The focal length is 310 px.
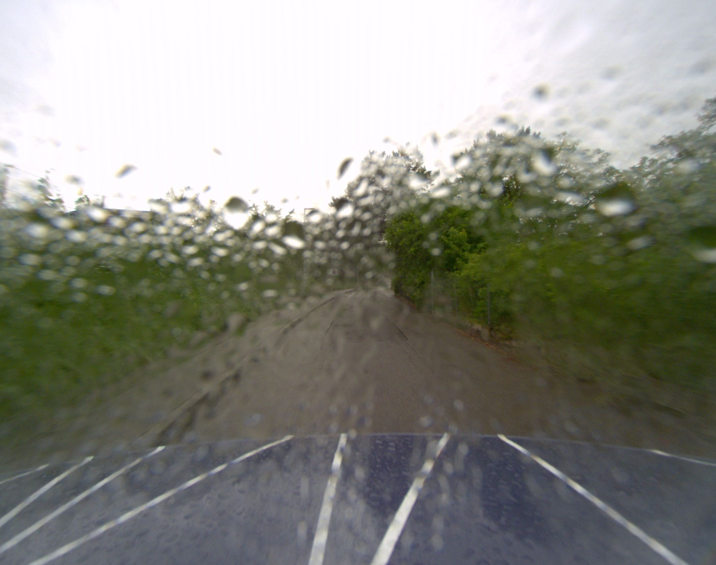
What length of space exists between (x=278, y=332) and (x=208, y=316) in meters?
1.94

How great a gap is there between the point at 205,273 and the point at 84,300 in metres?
6.73

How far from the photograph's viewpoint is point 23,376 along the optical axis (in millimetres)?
3387

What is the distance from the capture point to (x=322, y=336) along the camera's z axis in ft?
28.0

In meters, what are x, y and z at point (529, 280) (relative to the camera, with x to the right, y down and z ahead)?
(2.69, -0.03, 4.96)

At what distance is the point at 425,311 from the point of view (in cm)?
1239

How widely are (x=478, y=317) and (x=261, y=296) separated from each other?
9891 mm

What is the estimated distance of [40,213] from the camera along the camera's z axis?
7009 mm

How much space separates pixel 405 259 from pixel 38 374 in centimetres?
1193

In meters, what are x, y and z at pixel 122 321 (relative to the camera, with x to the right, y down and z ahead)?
(-4.41, 0.72, 5.51)

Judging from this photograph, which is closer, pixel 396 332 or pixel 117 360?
pixel 117 360

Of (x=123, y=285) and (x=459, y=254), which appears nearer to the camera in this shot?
(x=123, y=285)

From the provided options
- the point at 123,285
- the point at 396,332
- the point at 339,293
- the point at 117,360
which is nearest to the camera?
the point at 117,360

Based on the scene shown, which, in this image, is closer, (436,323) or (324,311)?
(436,323)

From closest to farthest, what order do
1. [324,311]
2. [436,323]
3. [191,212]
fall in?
1. [436,323]
2. [324,311]
3. [191,212]

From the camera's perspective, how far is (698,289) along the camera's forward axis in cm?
372

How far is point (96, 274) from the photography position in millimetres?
6439

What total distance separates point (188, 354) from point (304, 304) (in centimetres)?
1106

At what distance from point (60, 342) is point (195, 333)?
9.31ft

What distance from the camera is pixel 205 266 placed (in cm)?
1178

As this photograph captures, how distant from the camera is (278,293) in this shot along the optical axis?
672 inches

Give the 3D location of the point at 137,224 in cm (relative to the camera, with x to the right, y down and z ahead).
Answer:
(-1319, -345, 1755)

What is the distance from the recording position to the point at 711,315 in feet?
12.0
